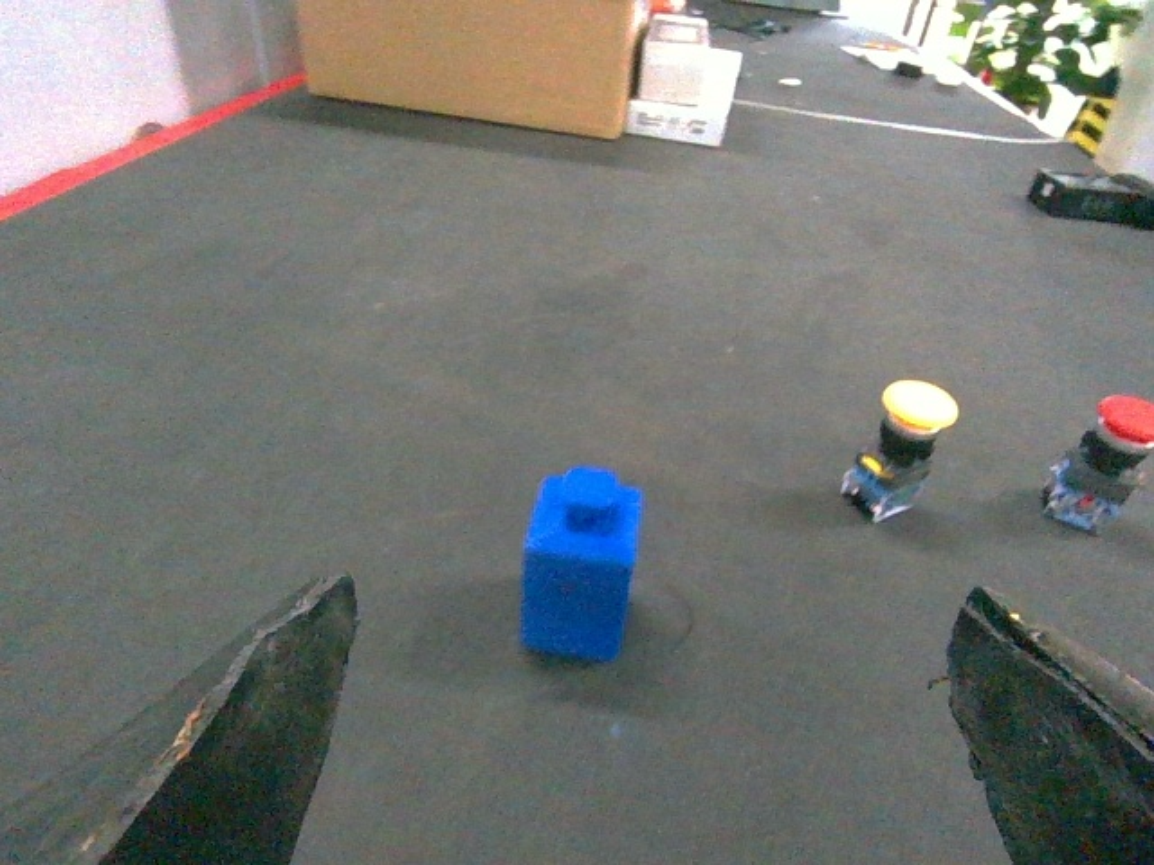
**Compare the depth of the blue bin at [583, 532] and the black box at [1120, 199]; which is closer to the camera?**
blue bin

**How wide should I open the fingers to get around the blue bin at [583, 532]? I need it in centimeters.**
4.5

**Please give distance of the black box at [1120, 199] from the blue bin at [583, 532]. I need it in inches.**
39.7

